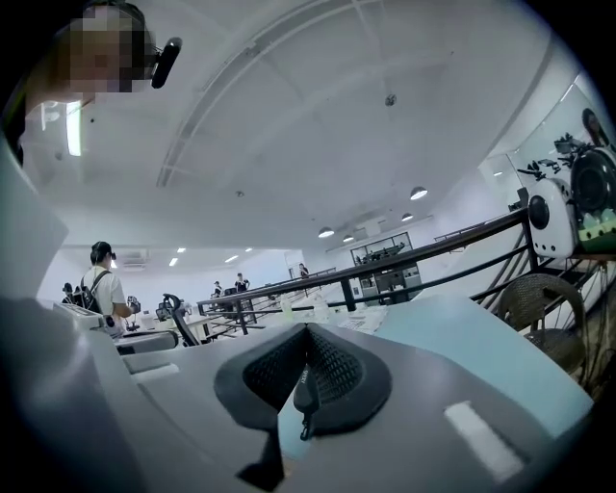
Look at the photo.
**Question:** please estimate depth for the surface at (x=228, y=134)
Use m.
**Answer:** 1.93 meters

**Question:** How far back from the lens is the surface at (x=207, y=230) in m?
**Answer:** 2.98 meters

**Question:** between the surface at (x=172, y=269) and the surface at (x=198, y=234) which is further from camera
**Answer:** the surface at (x=172, y=269)

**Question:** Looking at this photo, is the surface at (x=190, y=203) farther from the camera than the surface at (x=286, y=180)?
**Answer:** no

